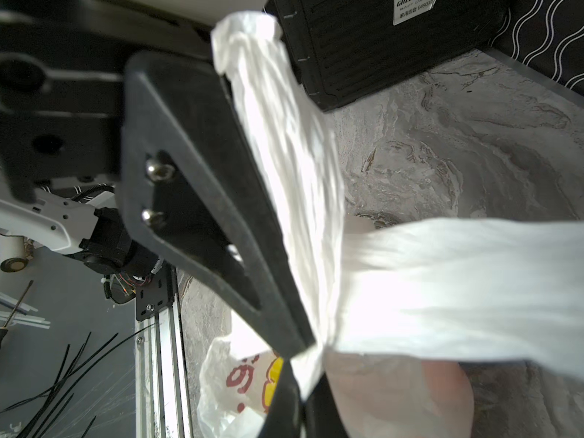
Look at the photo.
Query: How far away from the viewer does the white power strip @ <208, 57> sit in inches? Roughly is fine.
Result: Not visible.
Query: Range to pixel <162, 406> in inches? Roughly is fine.
Result: Roughly 15 inches.
Query: i need the depth for the twisted white handle strip @ <297, 152>
(in inches) Roughly is fine.
Result: Roughly 3 inches.
